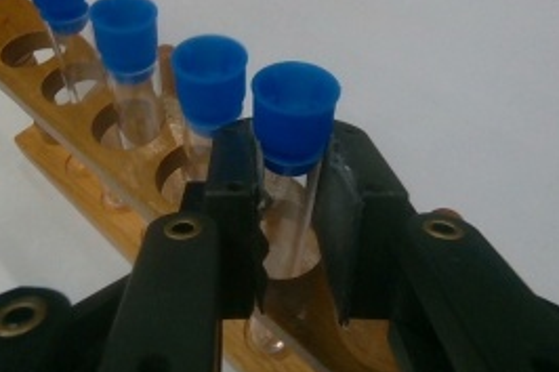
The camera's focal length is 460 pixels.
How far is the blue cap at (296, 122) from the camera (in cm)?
8.4
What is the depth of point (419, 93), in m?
0.261
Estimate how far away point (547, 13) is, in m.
0.300
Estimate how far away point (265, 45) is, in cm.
29.8
